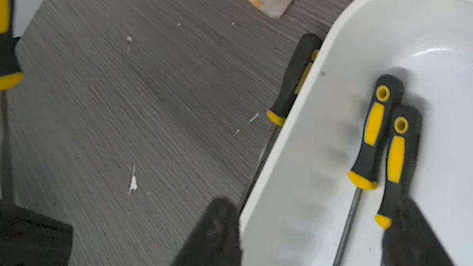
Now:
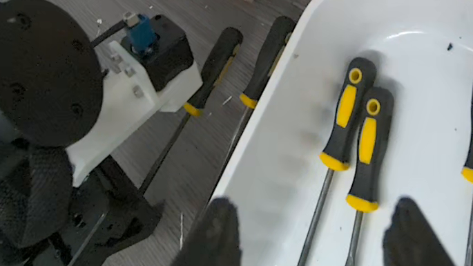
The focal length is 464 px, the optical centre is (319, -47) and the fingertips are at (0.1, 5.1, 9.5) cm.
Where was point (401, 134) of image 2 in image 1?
[431, 153]
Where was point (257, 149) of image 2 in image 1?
[285, 168]
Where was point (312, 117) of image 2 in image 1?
[339, 135]
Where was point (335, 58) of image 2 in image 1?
[362, 75]
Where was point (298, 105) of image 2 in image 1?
[326, 123]
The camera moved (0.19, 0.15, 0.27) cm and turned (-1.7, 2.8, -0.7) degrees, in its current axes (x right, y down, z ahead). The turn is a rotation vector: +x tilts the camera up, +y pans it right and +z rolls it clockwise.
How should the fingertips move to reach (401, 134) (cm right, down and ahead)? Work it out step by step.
Match in image 1: (431, 153)
Lens distortion: small
Without the rotation = (431, 153) rotated by (1.7, -2.8, 0.7) degrees = (404, 136)
Shift in x = 404 − 401 = 3 px, too small to triangulate
Depth ≈ 26.3 cm
Right of the camera ≈ 4.7 cm
Down from the camera ≈ 9.6 cm
Offset = (right, down, depth) − fingertips = (4.7, 9.6, 26.3) − (0.1, 5.1, 9.5) = (4.6, 4.5, 16.8) cm
Between the fingers? no
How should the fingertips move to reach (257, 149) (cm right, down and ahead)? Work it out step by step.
Match in image 1: (285, 168)
Lens distortion: small
Without the rotation = (285, 168) rotated by (1.7, -2.8, 0.7) degrees = (260, 152)
Shift in x = 260 − 257 = 3 px, too small to triangulate
Depth ≈ 24.1 cm
Right of the camera ≈ -3.2 cm
Down from the camera ≈ 9.5 cm
Offset = (right, down, depth) − fingertips = (-3.2, 9.5, 24.1) − (0.1, 5.1, 9.5) = (-3.3, 4.4, 14.6) cm
Between the fingers? no
